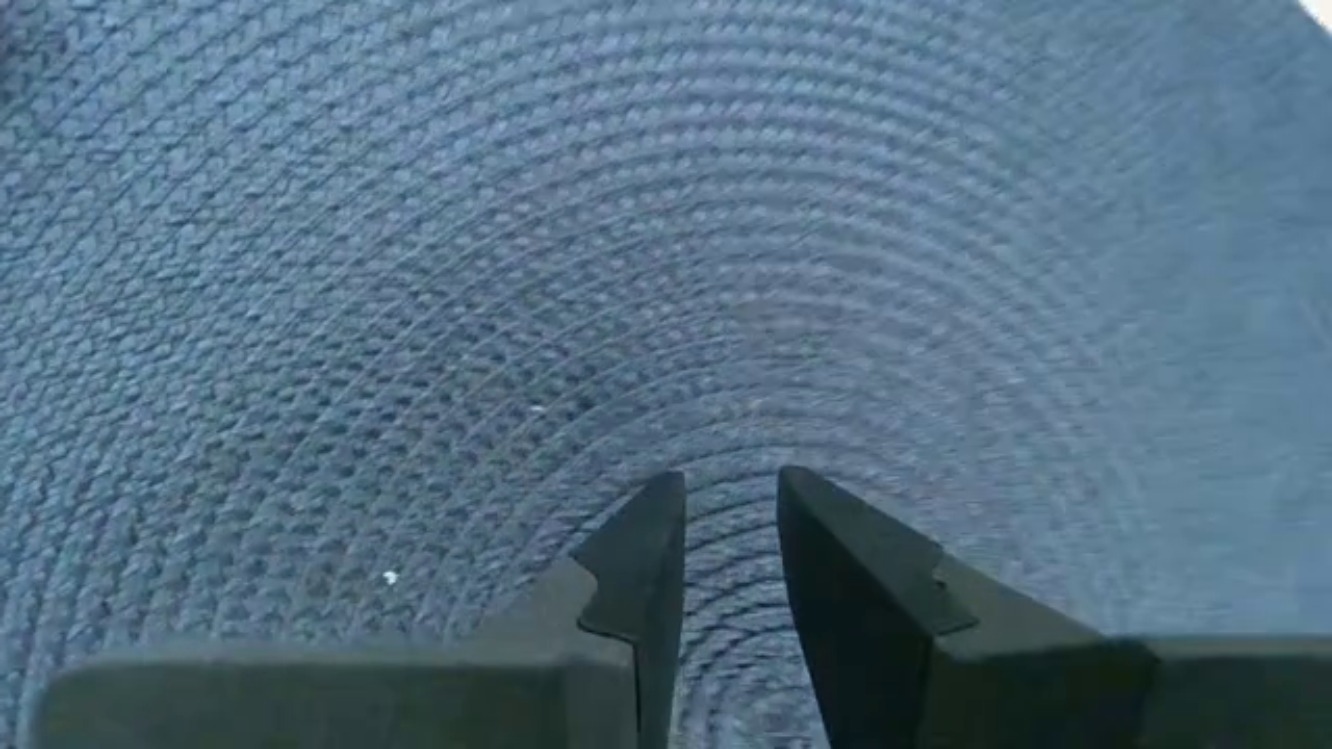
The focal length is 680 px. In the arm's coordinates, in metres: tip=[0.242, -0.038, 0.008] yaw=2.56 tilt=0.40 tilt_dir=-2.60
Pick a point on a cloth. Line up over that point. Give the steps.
Cloth: at (460, 259)
Going straight down, the gripper lands at: (709, 484)
Gap right in the picture ≈ -0.045 m
Gap up in the picture ≈ 0.042 m
Picture right, in the arm's axes = (cos(yaw), sin(yaw)) = (cos(2.56), sin(2.56)) = (-0.836, 0.549)
Picture up, in the arm's axes = (-sin(yaw), cos(yaw)) = (-0.549, -0.836)
Move = gap right * picture right + gap up * picture up = -0.045 * (-0.836, 0.549) + 0.042 * (-0.549, -0.836) = (0.015, -0.060) m
New position = tip + move = (0.242, -0.038) + (0.015, -0.060) = (0.257, -0.098) m
Distance to move = sqrt(0.015^2 + (-0.060)^2) = 0.062 m
Lined up before moving (within 0.02 m)? 0.062 >= 0.02, so no
